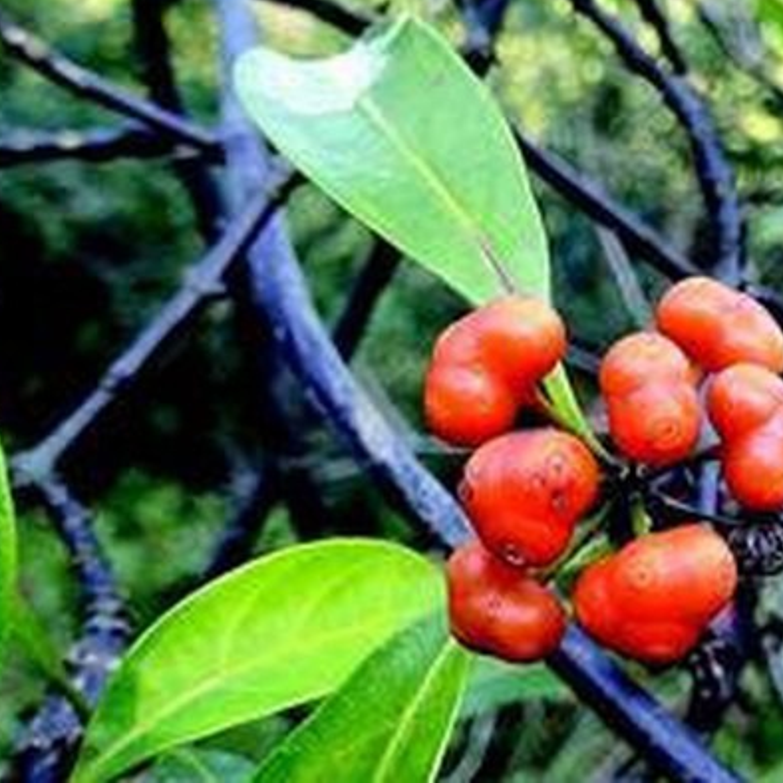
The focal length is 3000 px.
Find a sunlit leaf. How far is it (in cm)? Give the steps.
Position in the image: (410, 154)
Endpoints: (255, 50), (545, 269)
Size in the image = √((545 - 255)² + (269 - 50)²) = 363 px
Physical size ≈ 2.4 cm
Depth = focal length × physical size / size in the image = 3000 × 2.4 / 363 = 19.8 cm
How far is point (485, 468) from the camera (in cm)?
17.2
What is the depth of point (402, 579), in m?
0.19
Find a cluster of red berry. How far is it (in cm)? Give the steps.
Position in the image: (569, 481)
Endpoints: (454, 621), (768, 314)
Size in the image = √((768 - 454)² + (621 - 314)²) = 439 px
Physical size ≈ 2.6 cm
Depth = focal length × physical size / size in the image = 3000 × 2.6 / 439 = 17.8 cm
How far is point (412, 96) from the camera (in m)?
0.20
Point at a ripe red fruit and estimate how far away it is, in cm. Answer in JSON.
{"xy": [656, 593], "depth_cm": 16.9}
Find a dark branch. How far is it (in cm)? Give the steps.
Position in the image: (163, 326)
Endpoints: (28, 477), (291, 175)
Size in the image = √((291 - 28)² + (477 - 175)²) = 400 px
Physical size ≈ 2.8 cm
Depth = focal length × physical size / size in the image = 3000 × 2.8 / 400 = 21.0 cm
